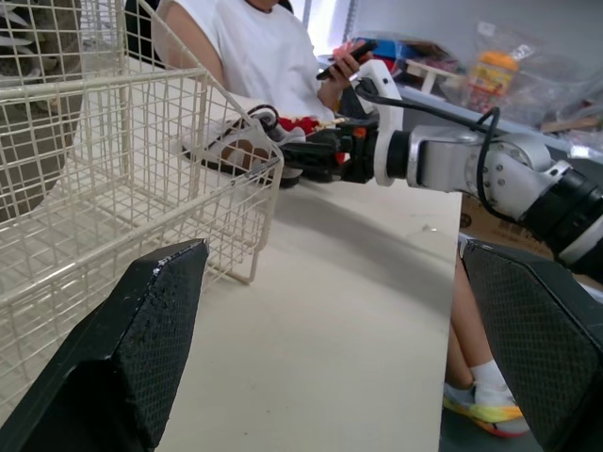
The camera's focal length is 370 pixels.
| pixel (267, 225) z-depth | 269 millimeters |
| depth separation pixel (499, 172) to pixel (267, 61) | 562 millimeters |
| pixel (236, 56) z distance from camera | 826 millimeters |
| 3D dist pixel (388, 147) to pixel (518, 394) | 307 millimeters |
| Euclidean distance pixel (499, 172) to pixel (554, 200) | 45 millimeters |
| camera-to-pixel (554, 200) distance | 287 millimeters |
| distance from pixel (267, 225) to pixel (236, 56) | 683 millimeters |
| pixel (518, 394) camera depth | 77 millimeters |
